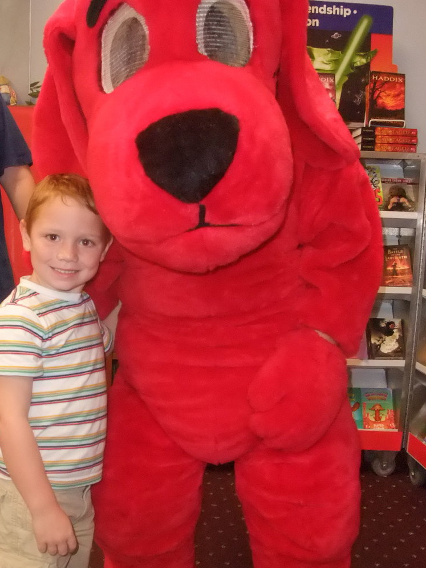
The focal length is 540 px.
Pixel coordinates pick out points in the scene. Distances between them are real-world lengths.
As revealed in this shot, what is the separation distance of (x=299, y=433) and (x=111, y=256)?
46cm

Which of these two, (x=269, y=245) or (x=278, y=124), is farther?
(x=269, y=245)

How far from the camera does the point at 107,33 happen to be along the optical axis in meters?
0.79

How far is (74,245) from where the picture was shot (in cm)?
91

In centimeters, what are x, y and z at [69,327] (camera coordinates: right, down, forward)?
(-24, 7, 91)

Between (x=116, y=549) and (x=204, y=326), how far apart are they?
449mm

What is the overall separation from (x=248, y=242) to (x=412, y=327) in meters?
1.55

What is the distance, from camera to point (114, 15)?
78 centimetres

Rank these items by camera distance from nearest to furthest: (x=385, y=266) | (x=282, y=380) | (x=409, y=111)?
1. (x=282, y=380)
2. (x=385, y=266)
3. (x=409, y=111)

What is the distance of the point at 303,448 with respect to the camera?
2.92ft

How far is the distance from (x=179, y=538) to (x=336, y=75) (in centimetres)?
178

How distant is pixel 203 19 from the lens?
75 centimetres

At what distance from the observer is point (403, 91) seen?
6.99ft

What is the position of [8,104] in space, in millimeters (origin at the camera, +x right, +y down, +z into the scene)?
(-887, -781, 2319)

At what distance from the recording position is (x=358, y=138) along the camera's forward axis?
6.62ft

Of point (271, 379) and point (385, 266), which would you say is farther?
point (385, 266)

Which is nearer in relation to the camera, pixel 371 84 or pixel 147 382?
pixel 147 382

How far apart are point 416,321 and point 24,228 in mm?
1603

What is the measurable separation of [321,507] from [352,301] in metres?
0.34

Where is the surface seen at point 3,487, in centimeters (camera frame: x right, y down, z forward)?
(-35, 34, 91)

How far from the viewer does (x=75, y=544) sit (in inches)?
34.1

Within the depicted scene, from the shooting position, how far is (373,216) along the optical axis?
36.5 inches

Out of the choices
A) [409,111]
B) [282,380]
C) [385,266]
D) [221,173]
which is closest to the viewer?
[221,173]
